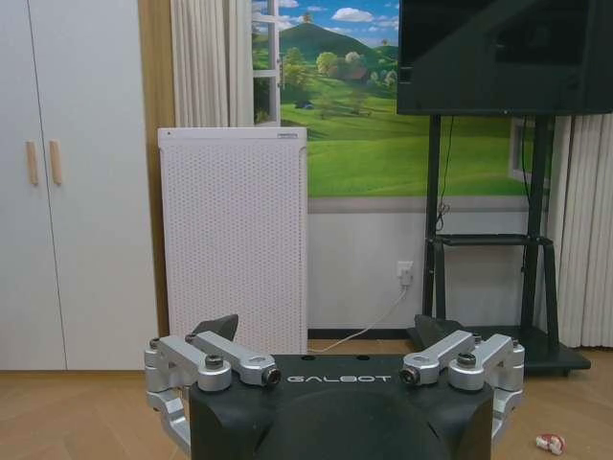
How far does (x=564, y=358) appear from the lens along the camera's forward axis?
1.636m

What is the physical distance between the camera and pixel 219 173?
1415 mm

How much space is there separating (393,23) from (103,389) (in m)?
2.105

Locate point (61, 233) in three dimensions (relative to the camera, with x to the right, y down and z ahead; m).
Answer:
(-0.978, -0.012, 1.485)

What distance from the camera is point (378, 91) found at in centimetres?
186.7

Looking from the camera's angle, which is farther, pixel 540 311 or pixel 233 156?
pixel 540 311

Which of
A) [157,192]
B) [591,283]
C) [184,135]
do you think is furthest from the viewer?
[591,283]

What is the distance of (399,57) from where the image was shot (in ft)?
5.169

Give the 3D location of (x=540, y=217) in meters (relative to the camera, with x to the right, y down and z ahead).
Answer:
(1.135, -0.094, 1.833)

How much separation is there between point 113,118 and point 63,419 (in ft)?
3.686

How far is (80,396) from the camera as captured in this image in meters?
1.504

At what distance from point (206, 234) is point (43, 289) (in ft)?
2.369

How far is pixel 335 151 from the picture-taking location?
191.4 cm

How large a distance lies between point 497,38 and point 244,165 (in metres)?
1.206

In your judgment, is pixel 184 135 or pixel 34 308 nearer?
pixel 184 135

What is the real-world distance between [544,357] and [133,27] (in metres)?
2.144

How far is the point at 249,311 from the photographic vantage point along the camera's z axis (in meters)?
1.497

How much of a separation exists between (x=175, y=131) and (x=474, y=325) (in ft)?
5.793

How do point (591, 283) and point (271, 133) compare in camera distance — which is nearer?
point (271, 133)

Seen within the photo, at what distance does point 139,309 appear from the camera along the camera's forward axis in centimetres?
152.8

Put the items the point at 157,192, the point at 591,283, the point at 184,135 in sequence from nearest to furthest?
1. the point at 184,135
2. the point at 157,192
3. the point at 591,283

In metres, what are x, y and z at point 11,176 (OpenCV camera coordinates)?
(-1.153, -0.231, 1.450)

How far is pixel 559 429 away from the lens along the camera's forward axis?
1312 mm
